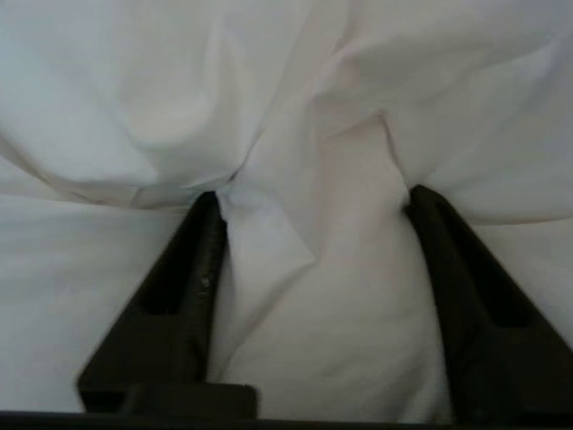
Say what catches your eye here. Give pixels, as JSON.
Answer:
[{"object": "duvet", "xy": [318, 310]}]

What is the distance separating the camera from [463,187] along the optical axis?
0.418ft

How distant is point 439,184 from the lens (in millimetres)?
129

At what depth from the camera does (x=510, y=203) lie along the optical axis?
0.12 m

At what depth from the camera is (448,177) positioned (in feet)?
0.42
